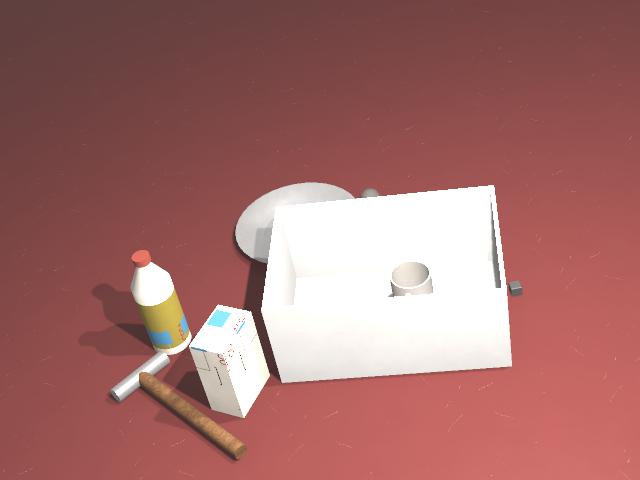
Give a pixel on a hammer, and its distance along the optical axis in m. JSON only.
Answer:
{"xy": [176, 403], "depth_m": 1.667}

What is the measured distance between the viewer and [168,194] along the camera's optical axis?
7.085 feet

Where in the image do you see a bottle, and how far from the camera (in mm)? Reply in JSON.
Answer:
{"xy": [159, 305], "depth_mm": 1716}

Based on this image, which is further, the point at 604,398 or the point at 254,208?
the point at 254,208

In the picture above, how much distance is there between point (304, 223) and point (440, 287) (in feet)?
0.88

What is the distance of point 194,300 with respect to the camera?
1.89m

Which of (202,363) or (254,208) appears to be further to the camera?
(254,208)

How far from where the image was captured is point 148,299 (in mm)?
1703

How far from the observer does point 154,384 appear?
1.71 metres

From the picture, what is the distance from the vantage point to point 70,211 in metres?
2.17

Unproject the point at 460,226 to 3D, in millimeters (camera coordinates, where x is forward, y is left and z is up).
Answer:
(1780, -247, 24)

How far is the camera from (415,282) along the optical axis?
5.829ft

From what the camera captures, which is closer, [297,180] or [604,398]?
[604,398]

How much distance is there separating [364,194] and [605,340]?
56.6 centimetres

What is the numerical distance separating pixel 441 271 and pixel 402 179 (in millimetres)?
297

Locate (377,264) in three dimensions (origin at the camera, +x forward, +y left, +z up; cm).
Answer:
(185.0, -10.5, -4.5)

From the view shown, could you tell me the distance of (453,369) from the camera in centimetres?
165.1

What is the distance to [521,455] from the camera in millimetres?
1505

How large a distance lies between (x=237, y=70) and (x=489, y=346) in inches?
46.20
